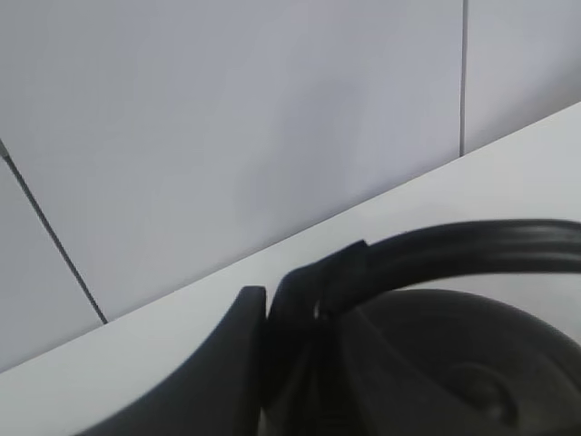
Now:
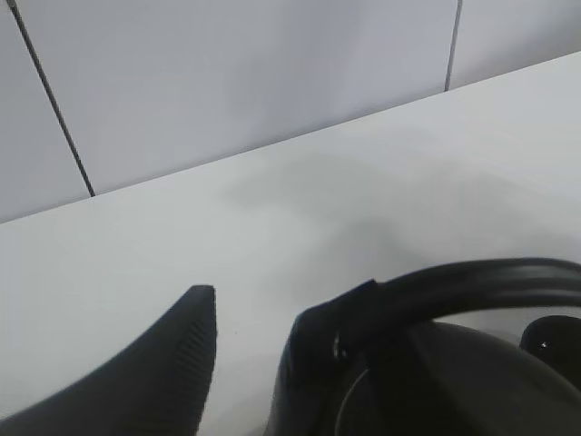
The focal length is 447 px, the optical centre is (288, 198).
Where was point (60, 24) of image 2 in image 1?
[54, 163]
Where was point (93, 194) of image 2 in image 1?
[105, 322]
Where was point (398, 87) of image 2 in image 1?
[410, 160]
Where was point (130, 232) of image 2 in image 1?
[144, 365]
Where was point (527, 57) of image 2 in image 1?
[542, 107]
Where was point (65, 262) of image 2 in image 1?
[78, 411]
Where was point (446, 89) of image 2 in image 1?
[461, 154]
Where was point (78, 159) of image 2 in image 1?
[86, 288]
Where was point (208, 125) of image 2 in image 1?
[217, 231]
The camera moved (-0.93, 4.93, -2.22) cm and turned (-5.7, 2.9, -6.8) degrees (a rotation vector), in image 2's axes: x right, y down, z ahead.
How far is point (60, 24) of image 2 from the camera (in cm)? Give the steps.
Match in image 1: (54, 163)
Lens distortion: small
Corrected for the turn = (54, 163) rotated by (5.7, -2.9, 6.8) degrees = (29, 86)
Parallax in y = 86 − 24 = 62 px
Pixels from centre = 86 − 198 = -112 px
Depth = (focal length × move down − pixels from centre × move ahead) / parallax = (447 × 4.93 − (-112) × (-2.22)) / 62 = (2203.71 − 248.64) / 62 = 1955.07 / 62 = 31.5 cm
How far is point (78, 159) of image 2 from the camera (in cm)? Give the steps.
Match in image 1: (86, 288)
Lens distortion: small
Corrected for the turn = (86, 288) rotated by (5.7, -2.9, 6.8) degrees = (54, 218)
Parallax in y = 218 − 159 = 59 px
Pixels from centre = 218 − 198 = 20 px
Depth = (focal length × move down − pixels from centre × move ahead) / parallax = (447 × 4.93 − 20 × (-2.22)) / 59 = (2203.71 − (-44.4)) / 59 = 2248.11 / 59 = 38.1 cm
